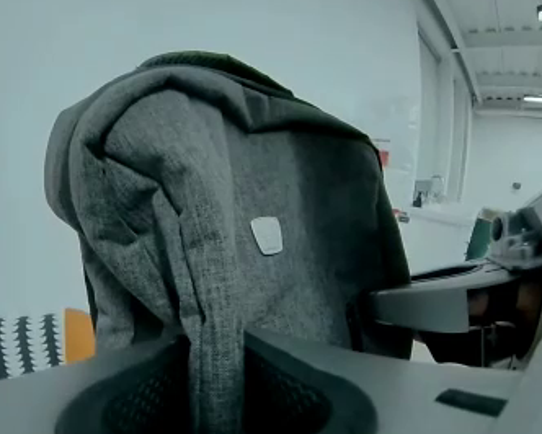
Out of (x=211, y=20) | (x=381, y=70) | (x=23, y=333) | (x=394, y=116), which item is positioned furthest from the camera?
(x=381, y=70)

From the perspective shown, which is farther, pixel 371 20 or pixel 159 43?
pixel 371 20

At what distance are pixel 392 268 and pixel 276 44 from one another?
2.708 feet

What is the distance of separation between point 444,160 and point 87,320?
12.497ft

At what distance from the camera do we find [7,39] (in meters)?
0.252

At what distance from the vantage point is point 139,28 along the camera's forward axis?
0.442 meters

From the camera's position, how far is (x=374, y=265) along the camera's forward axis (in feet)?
0.584

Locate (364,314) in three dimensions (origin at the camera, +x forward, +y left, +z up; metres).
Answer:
(0.173, -0.068, -0.069)

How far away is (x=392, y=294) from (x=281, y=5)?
0.961m

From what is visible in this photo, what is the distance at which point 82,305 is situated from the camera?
0.496 meters

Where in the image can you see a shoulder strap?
[211,349]

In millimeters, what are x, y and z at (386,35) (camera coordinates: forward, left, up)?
(1253, -740, 1061)

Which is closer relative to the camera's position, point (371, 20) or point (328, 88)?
point (328, 88)

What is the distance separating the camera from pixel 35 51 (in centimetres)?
30.3

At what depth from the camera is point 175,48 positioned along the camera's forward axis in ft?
1.694

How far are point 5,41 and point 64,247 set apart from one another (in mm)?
492

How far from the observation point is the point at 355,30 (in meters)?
1.027

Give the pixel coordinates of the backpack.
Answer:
(232, 219)

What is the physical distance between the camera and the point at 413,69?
1.611 metres
